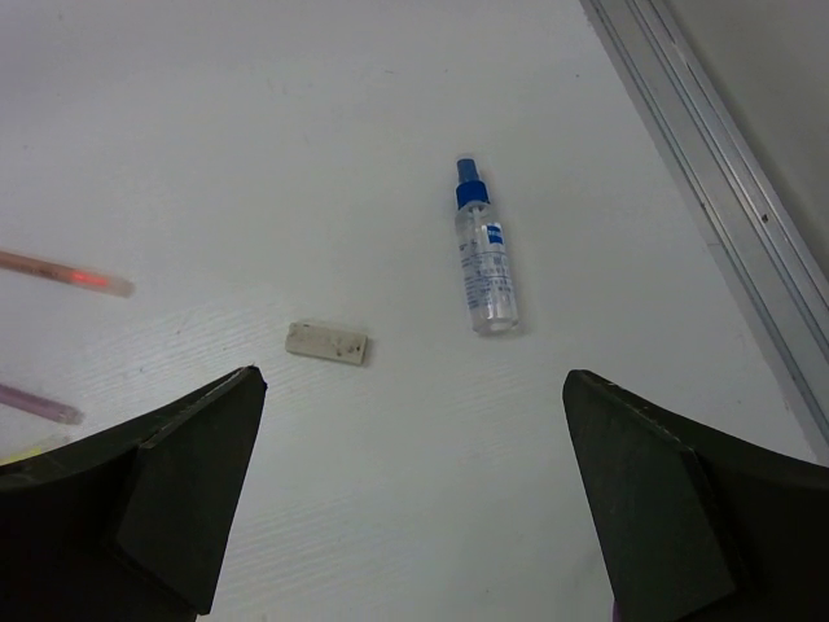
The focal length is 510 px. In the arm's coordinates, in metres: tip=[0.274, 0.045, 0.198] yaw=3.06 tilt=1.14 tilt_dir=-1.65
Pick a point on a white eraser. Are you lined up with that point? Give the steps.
White eraser: at (306, 340)
Spot straight below the gripper: (419, 424)
Gap right in the image ≈ -0.077 m
Gap up in the image ≈ 0.056 m
Image right, in the arm's axes = (cos(yaw), sin(yaw)) = (cos(3.06), sin(3.06)) = (-0.997, 0.082)
Image up, in the arm's axes = (-sin(yaw), cos(yaw)) = (-0.082, -0.997)
Move = gap right * image right + gap up * image up = -0.077 * (-0.997, 0.082) + 0.056 * (-0.082, -0.997) = (0.072, -0.062) m
Target = tip + move = (0.274, 0.045) + (0.072, -0.062) = (0.346, -0.017) m
Length of the move = sqrt(0.072^2 + (-0.062)^2) = 0.095 m
Lined up (within 0.02 m)? 0.095 >= 0.02, so no
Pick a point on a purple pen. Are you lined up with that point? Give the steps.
Purple pen: at (30, 404)
Spot straight below the gripper: (419, 424)
Gap right in the image ≈ -0.266 m
Gap up in the image ≈ 0.012 m
Image right, in the arm's axes = (cos(yaw), sin(yaw)) = (cos(3.06), sin(3.06)) = (-0.997, 0.082)
Image up, in the arm's axes = (-sin(yaw), cos(yaw)) = (-0.082, -0.997)
Move = gap right * image right + gap up * image up = -0.266 * (-0.997, 0.082) + 0.012 * (-0.082, -0.997) = (0.264, -0.034) m
Target = tip + move = (0.274, 0.045) + (0.264, -0.034) = (0.538, 0.011) m
Length of the move = sqrt(0.264^2 + (-0.034)^2) = 0.266 m
Lined up (within 0.02 m)? 0.266 >= 0.02, so no
